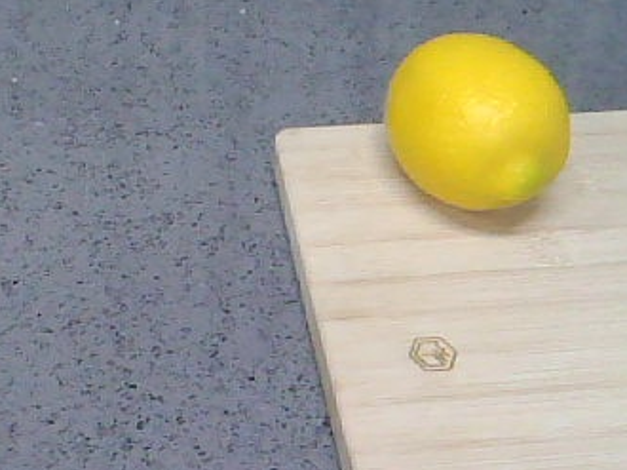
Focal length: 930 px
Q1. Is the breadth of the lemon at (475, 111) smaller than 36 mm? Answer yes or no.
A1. no

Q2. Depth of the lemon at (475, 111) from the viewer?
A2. I'd say 14.1 in.

